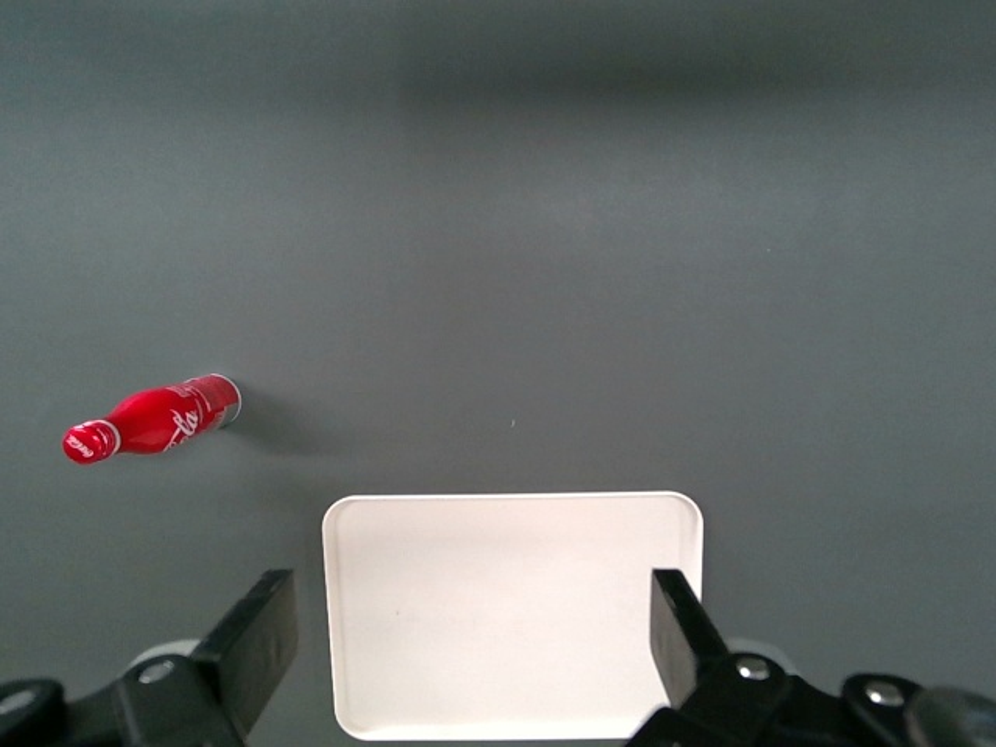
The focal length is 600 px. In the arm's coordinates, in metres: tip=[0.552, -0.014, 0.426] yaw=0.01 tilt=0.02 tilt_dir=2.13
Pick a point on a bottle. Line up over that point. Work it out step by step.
Bottle: at (153, 420)
Spot straight below the gripper: (502, 381)
Gap right in the image ≈ -0.268 m
Gap up in the image ≈ -0.011 m
Image right, in the arm's axes = (cos(yaw), sin(yaw)) = (cos(0.01), sin(0.01)) = (1.000, 0.010)
Image up, in the arm's axes = (-sin(yaw), cos(yaw)) = (-0.010, 1.000)
Move = gap right × image right + gap up × image up = -0.268 × (1.000, 0.010) + (-0.011) × (-0.010, 1.000) = (-0.268, -0.014) m
Goal = tip + move = (0.552, -0.014) + (-0.268, -0.014) = (0.284, -0.028) m
Distance to move = √((-0.268)² + (-0.014)²) = 0.268 m
Lined up before the move (within 0.02 m)? 0.268 ≥ 0.02, so no
